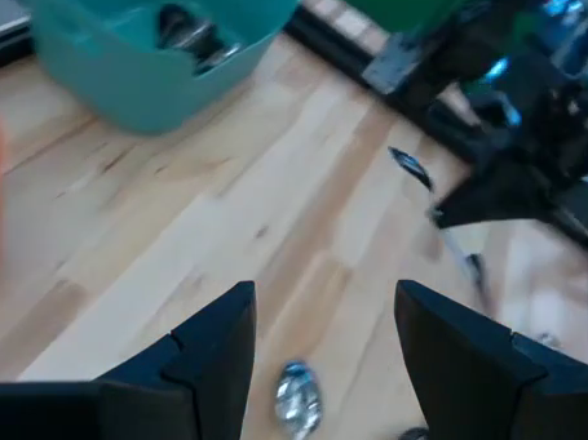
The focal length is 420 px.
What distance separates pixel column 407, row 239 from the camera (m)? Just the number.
0.498
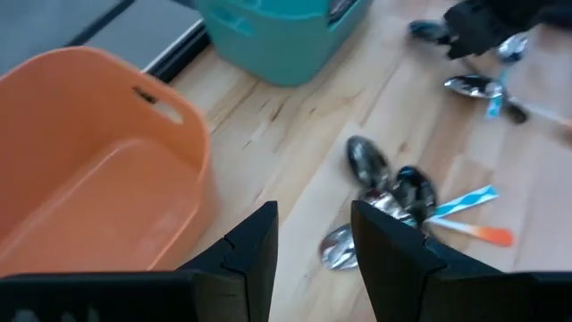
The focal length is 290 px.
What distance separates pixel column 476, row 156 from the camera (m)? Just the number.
0.338
